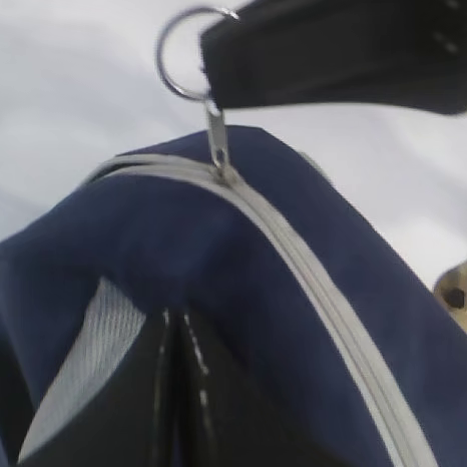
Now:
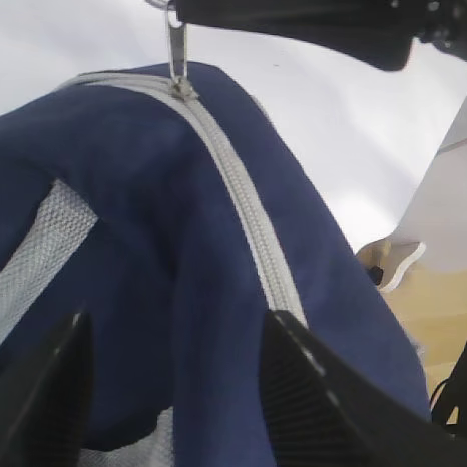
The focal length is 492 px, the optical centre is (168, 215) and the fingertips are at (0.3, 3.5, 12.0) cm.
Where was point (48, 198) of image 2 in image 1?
[95, 298]
